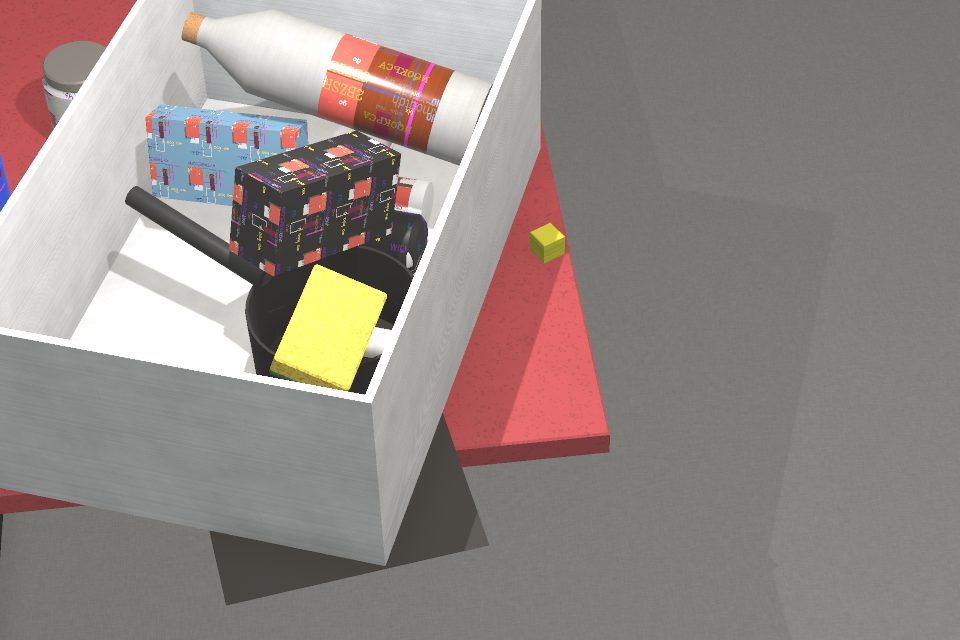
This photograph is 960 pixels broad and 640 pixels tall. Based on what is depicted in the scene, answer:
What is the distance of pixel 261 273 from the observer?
74.60 inches

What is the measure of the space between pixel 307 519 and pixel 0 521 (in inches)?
48.13

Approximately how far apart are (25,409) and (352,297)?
0.313 meters

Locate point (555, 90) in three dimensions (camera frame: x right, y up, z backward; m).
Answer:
(0.137, 0.417, -3.533)

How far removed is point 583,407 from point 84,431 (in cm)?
48.1

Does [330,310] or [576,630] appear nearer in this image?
[330,310]

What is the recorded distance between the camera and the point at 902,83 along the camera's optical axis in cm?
353.0

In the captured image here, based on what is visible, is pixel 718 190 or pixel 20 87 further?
pixel 718 190

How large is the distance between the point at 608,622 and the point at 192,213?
0.946 m

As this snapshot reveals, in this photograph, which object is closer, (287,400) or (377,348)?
(287,400)

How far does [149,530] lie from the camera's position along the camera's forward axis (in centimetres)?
283.4

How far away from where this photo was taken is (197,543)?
2.816 metres

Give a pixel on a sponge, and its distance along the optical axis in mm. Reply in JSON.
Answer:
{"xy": [328, 331], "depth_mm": 1781}

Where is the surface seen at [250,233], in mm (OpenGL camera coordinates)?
(-218, 82, -1844)

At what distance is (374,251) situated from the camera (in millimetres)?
1913

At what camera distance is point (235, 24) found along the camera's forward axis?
192.3cm

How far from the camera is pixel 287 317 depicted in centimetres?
195.7

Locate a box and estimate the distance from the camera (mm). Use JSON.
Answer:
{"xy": [313, 202], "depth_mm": 1838}

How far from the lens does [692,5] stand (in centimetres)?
370.7
